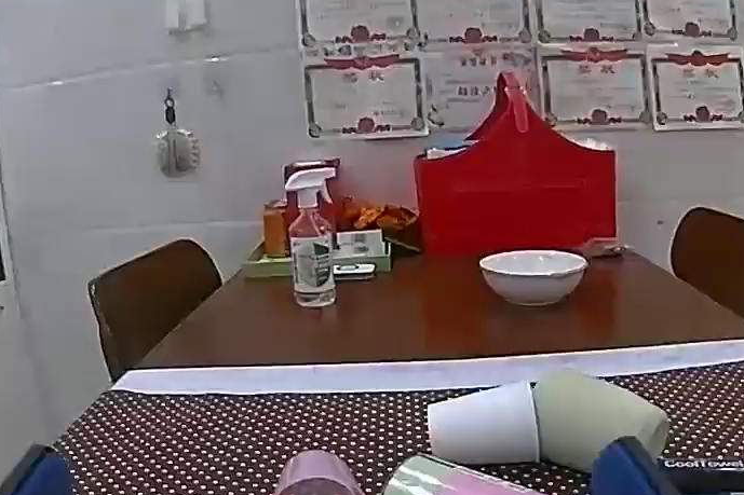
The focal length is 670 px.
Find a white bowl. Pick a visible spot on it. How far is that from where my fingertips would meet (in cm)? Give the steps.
Where the fingertips would meet: pixel (327, 438), depth ≈ 13.1 cm
White bowl: pixel (532, 276), depth ≈ 94.0 cm
Ahead = object depth - fingertip depth = 94.0 - 13.1 = 80.9 cm
Right of the fingertips ≈ 29.8 cm
Down from the fingertips ≈ -1.9 cm
Straight-line distance = √(ahead² + right² + down²) = √(80.9² + 29.8² + (-1.9)²) = 86.2 cm
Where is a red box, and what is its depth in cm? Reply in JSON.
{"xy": [514, 190], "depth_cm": 131.7}
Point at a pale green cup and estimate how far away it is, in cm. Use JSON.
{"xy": [606, 420], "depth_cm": 47.5}
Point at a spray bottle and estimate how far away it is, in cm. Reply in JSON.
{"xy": [311, 244], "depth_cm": 105.9}
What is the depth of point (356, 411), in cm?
67.3
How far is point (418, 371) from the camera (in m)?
0.769
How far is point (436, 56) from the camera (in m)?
1.470
